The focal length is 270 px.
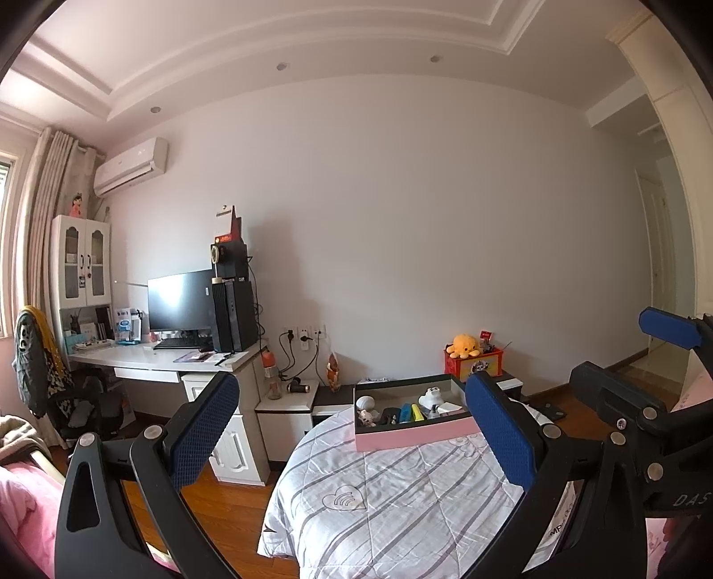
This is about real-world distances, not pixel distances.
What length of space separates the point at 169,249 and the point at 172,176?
582 millimetres

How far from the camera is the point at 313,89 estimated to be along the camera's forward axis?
63.81 inches

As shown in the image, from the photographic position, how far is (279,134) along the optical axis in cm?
163.5

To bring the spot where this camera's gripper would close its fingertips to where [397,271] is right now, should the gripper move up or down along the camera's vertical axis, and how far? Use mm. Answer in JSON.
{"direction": "up", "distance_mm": 165}

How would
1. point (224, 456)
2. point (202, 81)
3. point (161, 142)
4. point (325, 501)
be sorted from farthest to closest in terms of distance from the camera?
point (161, 142), point (202, 81), point (224, 456), point (325, 501)

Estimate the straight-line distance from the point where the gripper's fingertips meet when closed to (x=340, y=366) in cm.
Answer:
158.3

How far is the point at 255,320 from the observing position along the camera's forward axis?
1.56 m

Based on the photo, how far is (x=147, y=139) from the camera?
1.65 metres

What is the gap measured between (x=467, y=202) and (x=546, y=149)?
1.04 m

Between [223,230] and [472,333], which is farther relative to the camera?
[472,333]

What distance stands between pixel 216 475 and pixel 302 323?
1.07 m

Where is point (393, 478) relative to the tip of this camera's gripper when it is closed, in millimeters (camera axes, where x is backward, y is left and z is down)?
(-259, -75, 284)

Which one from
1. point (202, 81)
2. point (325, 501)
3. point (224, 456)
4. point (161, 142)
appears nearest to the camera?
point (325, 501)

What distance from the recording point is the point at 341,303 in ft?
5.41

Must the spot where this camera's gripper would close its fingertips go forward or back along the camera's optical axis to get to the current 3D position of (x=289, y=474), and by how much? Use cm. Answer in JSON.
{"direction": "forward", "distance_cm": 28.6}

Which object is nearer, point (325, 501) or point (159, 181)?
point (325, 501)

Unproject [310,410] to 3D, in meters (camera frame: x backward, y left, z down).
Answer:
(-1.287, 0.195, 0.594)

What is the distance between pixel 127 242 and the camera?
1.67 meters

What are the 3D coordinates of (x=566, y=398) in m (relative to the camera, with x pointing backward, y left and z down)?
(-1.531, -1.700, 0.826)

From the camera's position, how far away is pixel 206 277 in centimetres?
150.1

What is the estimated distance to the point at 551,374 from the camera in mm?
1652

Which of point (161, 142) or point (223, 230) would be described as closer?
point (223, 230)

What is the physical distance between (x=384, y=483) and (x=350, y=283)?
1.32 m

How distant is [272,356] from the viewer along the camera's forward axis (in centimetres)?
138.8

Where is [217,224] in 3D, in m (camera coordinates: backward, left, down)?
(-1.410, 0.753, -0.390)

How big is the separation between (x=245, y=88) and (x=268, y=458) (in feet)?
8.30

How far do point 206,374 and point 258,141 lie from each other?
5.018 feet
